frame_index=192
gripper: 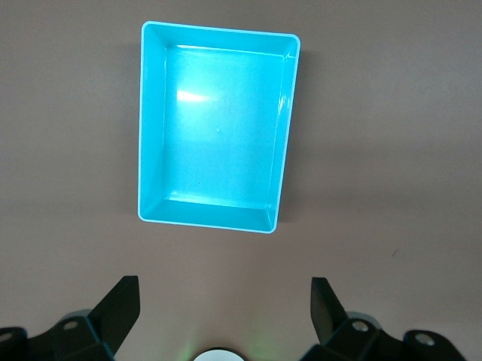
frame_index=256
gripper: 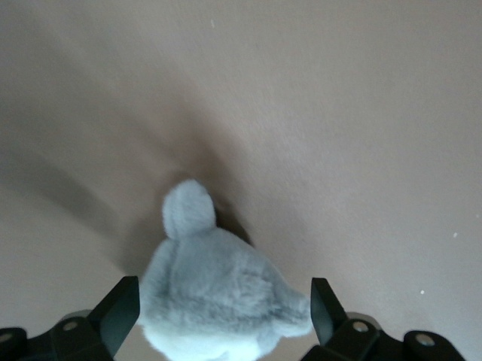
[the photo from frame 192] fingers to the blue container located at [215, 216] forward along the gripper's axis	38.2 cm
